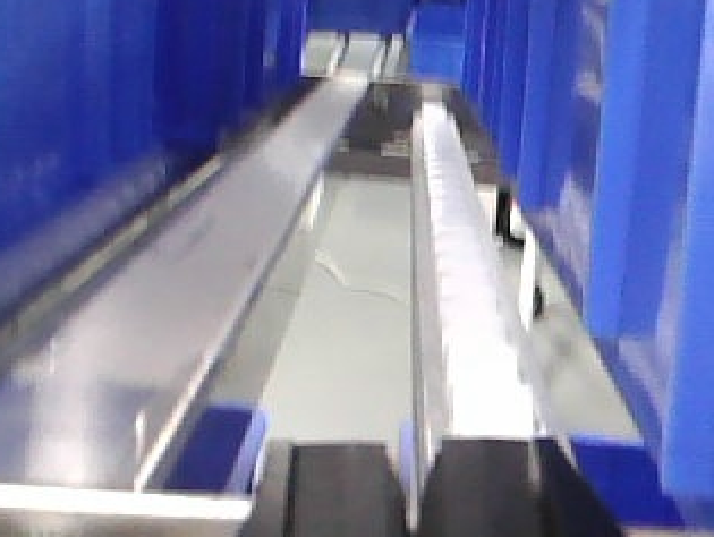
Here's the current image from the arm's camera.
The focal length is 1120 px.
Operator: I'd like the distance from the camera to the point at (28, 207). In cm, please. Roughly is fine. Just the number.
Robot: 41
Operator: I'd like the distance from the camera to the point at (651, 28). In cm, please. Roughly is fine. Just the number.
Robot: 28
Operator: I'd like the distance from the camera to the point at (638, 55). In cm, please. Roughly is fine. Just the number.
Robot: 29
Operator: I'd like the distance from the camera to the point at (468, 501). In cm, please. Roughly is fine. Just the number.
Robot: 10
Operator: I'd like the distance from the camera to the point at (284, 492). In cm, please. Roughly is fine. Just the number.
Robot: 10
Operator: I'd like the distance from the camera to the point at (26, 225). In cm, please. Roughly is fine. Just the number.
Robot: 41
